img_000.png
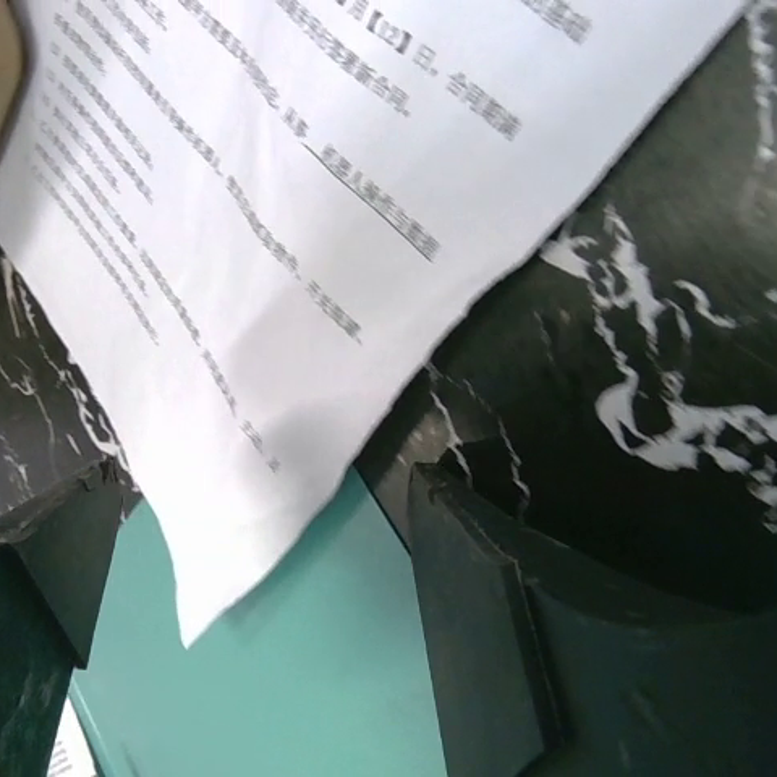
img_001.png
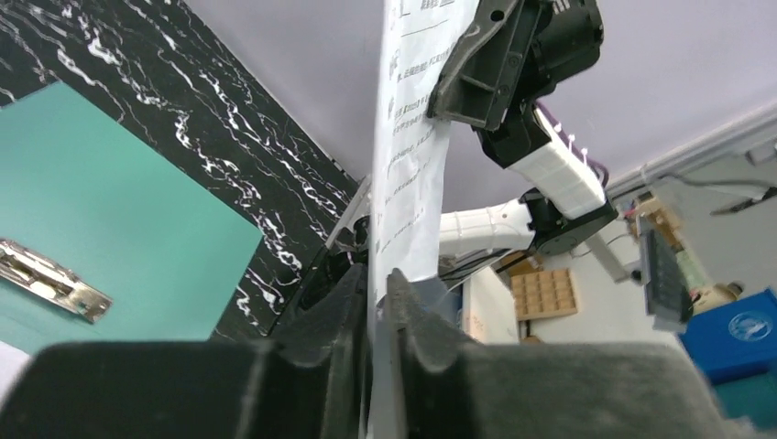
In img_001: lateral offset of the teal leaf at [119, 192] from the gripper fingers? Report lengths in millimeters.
Just about 303 millimetres left.
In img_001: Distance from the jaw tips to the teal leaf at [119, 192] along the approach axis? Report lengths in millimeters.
239 millimetres forward.
